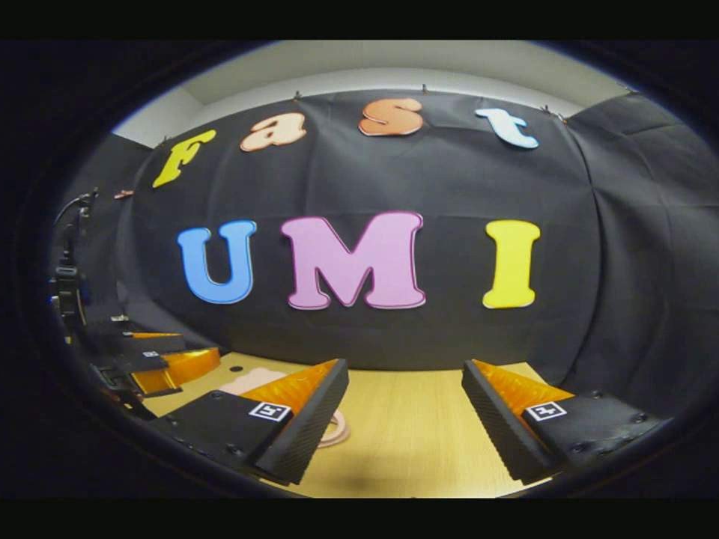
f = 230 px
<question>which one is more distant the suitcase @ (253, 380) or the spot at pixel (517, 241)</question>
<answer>The suitcase @ (253, 380), it's more distant.</answer>
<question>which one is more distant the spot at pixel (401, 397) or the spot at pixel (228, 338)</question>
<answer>The spot at pixel (228, 338), it's more distant.</answer>
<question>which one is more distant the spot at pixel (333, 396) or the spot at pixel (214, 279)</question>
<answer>The spot at pixel (214, 279), it's more distant.</answer>
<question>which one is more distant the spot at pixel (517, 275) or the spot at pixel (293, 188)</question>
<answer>The spot at pixel (293, 188), it's more distant.</answer>
